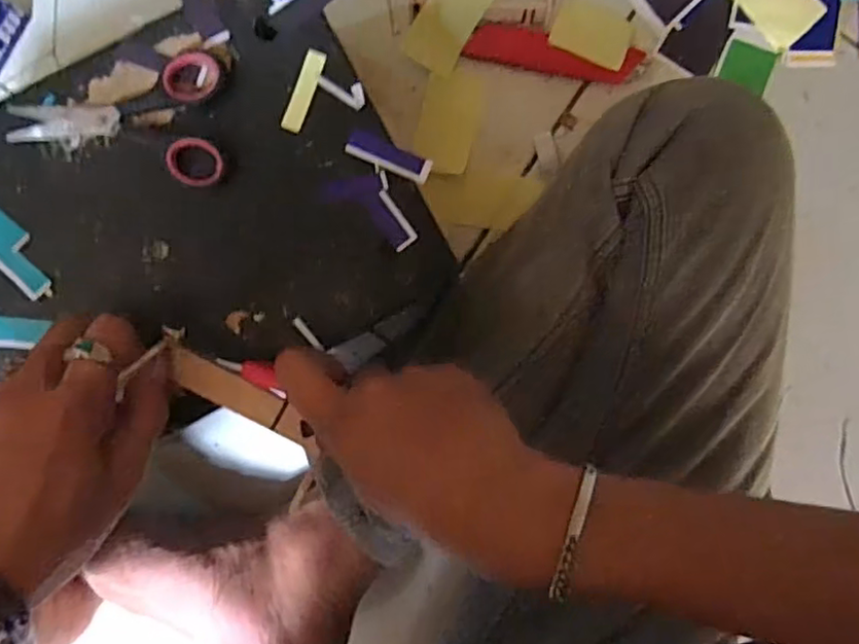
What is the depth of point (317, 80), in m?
0.35
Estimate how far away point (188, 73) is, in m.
0.35
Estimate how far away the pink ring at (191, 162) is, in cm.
35.5
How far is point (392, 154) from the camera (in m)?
0.36
